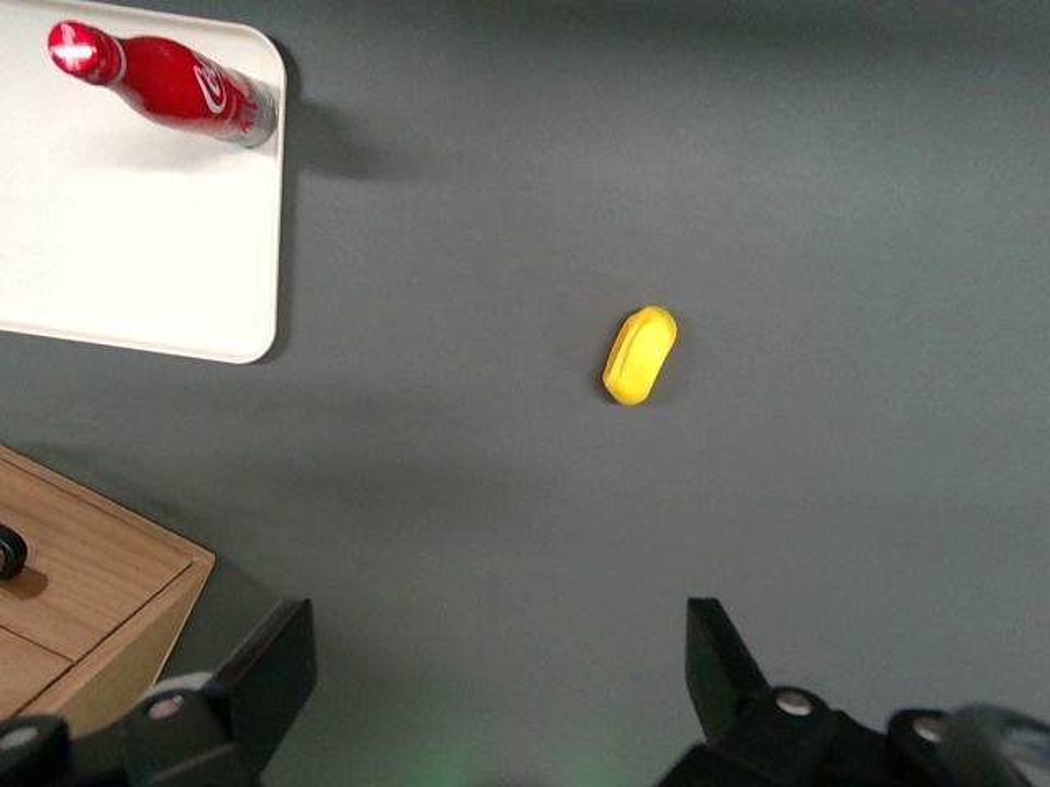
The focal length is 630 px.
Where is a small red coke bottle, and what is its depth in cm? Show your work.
Pixel: (169, 82)
Opposite edges: (144, 116), (179, 45)
Size in the image = √((179 - 144)² + (116 - 45)²) = 79 px
Real size ≈ 4.8 cm
Depth = focal length × real size / size in the image = 630 × 4.8 / 79 = 38.3 cm
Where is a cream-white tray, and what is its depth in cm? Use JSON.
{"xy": [140, 228], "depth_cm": 51.9}
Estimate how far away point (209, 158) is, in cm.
50.5
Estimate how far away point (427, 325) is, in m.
0.54
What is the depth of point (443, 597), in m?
0.60
